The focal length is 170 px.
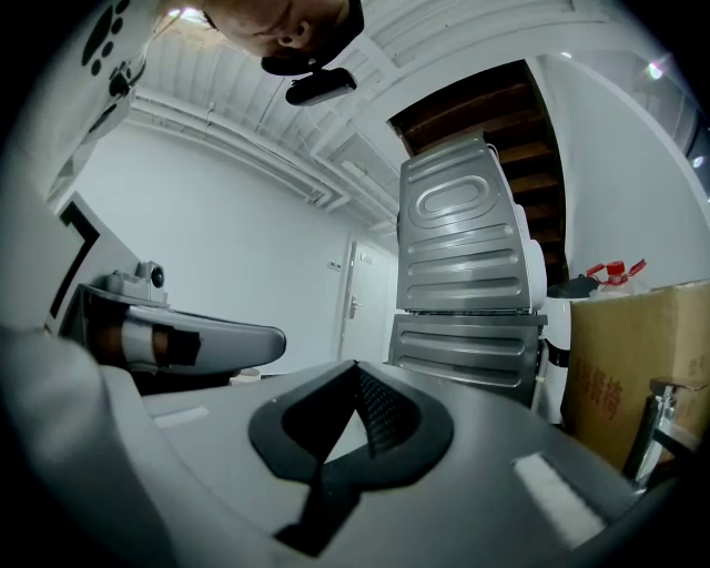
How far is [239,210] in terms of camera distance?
140.5cm

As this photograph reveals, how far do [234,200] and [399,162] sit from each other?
66.92 inches

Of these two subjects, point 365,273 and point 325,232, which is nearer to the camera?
point 325,232

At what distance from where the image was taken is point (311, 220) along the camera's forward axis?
79.44 inches

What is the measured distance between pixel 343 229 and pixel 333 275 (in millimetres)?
721

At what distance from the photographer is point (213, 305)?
121.2 centimetres

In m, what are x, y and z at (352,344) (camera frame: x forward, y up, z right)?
(2.308, -0.956, -0.078)

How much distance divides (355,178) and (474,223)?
155.9cm

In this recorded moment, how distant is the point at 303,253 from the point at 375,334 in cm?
171.4

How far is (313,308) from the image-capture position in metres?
1.96

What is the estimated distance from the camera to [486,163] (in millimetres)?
484

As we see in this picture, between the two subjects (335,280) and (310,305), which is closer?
(310,305)

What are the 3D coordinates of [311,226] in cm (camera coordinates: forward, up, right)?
(201.0, 64.9, -58.6)

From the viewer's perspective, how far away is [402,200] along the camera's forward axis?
75.9 cm

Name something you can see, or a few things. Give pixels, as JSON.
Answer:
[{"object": "cardboard box", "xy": [637, 371]}, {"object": "bottle", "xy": [612, 272]}]

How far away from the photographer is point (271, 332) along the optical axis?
3.99 inches

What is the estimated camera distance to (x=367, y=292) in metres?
2.60

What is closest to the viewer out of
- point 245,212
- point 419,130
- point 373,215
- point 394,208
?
point 419,130
